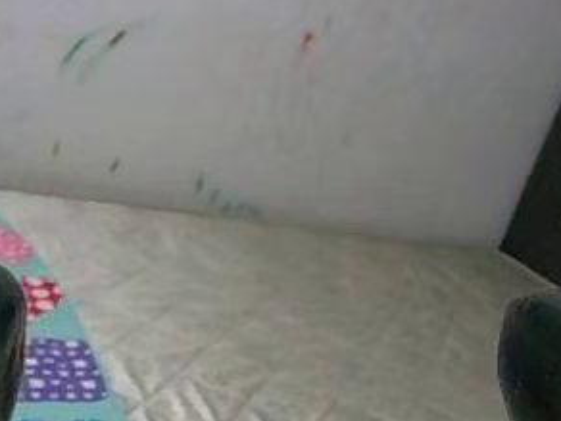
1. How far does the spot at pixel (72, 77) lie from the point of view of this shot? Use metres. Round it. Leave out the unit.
1.36
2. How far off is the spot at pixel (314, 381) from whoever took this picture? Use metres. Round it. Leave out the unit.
1.02
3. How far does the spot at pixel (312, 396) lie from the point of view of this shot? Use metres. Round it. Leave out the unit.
0.98
